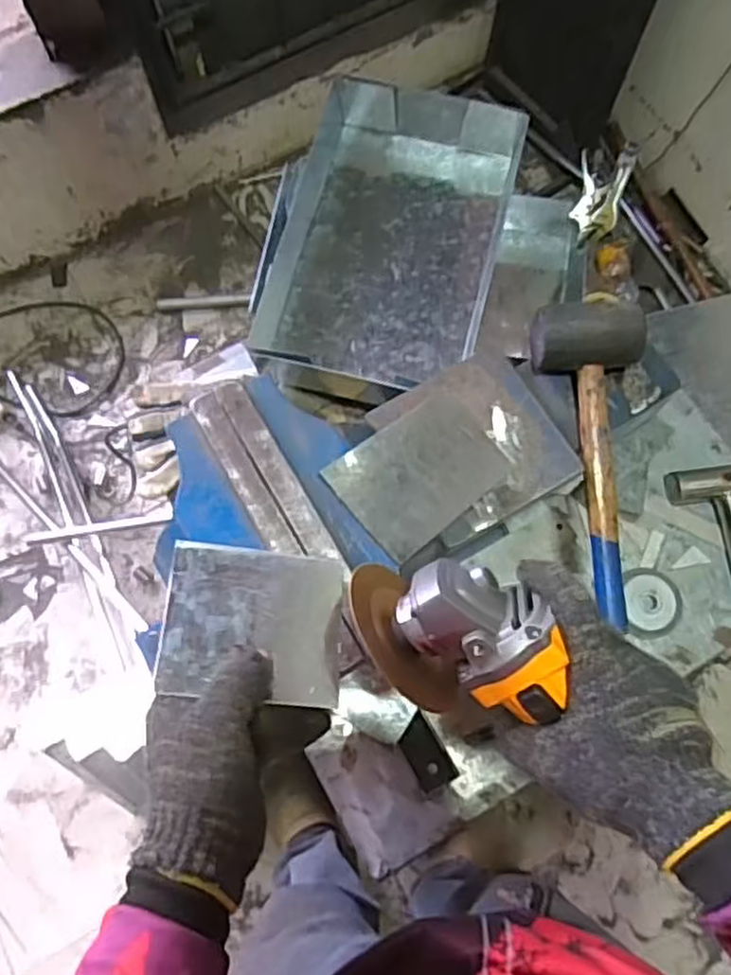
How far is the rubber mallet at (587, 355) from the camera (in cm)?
68.5
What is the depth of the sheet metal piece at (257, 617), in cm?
46.0
